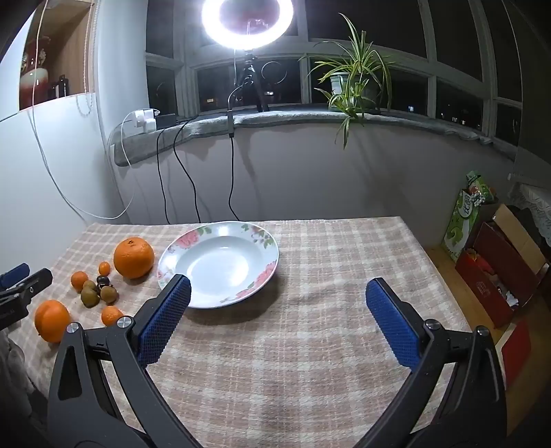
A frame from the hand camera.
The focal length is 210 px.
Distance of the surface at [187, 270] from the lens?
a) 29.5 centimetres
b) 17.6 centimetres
a) 29.5 centimetres
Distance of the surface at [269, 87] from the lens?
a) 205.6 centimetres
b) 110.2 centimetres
b) 110.2 centimetres
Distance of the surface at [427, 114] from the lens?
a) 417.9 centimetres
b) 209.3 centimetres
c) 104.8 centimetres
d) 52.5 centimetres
c) 104.8 centimetres
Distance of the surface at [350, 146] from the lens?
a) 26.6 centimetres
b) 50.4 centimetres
b) 50.4 centimetres
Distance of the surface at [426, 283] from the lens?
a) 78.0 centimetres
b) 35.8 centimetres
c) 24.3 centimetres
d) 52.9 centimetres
c) 24.3 centimetres
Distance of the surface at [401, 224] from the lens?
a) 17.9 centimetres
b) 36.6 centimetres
b) 36.6 centimetres
